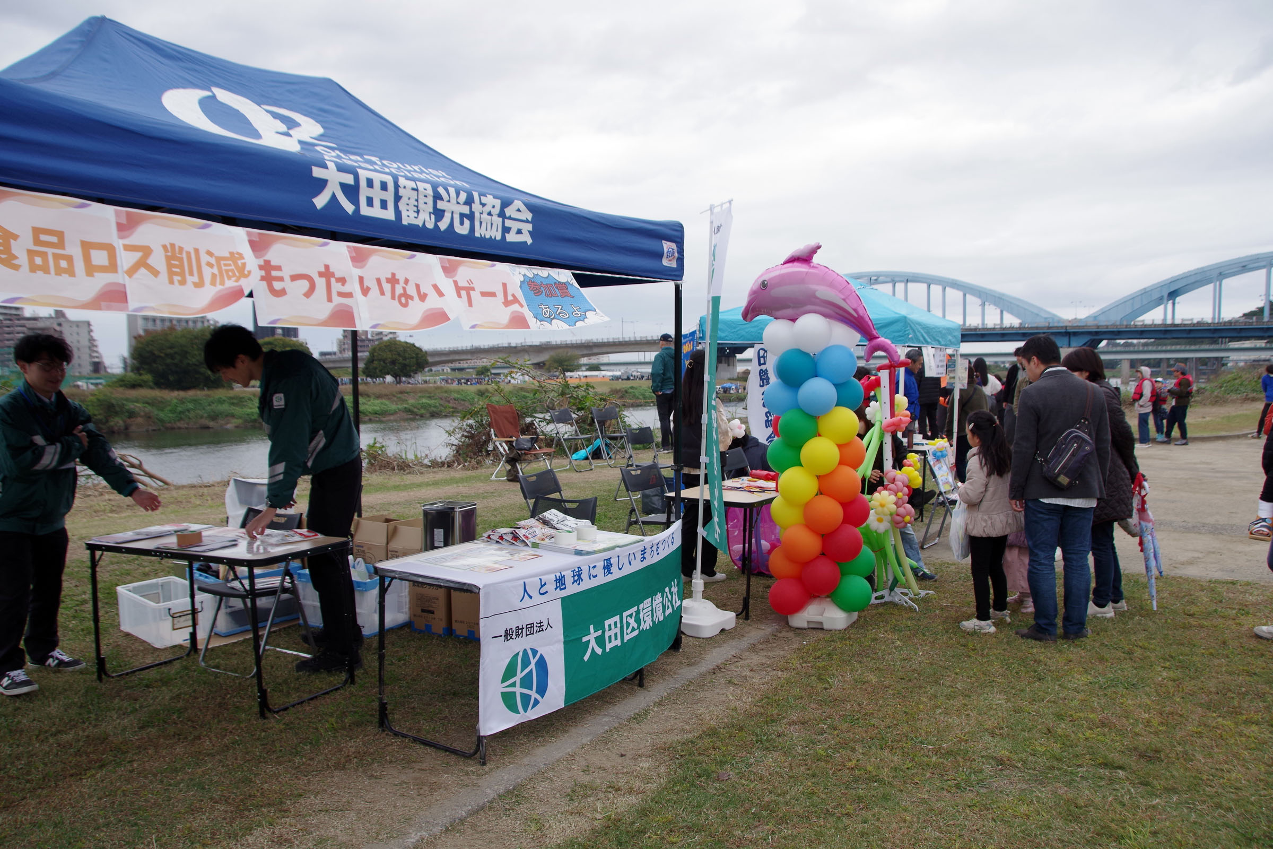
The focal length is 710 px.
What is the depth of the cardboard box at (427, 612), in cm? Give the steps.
Endpoints: (430, 586), (430, 633)
Real span ≈ 27.0 cm
Apparent span = 633 - 586 = 47 px
Distance from the camera = focal length · real span / apparent span = 710 · 27.0 / 47 = 407.9 cm
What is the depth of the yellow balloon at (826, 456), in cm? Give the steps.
Endpoints: (800, 456), (861, 456)
Real span ≈ 33.2 cm
Apparent span = 861 - 800 = 61 px
Distance from the camera = focal length · real span / apparent span = 710 · 33.2 / 61 = 386.4 cm
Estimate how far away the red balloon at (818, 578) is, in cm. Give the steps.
Endpoints: (821, 555), (821, 596)
Real span ≈ 23.4 cm
Apparent span = 596 - 555 = 41 px
Distance from the camera = focal length · real span / apparent span = 710 · 23.4 / 41 = 405.2 cm
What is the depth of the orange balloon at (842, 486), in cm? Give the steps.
Endpoints: (820, 491), (856, 471)
Real span ≈ 22.9 cm
Apparent span = √((856 - 820)² + (491 - 471)²) = 41 px
Distance from the camera = focal length · real span / apparent span = 710 · 22.9 / 41 = 396.6 cm
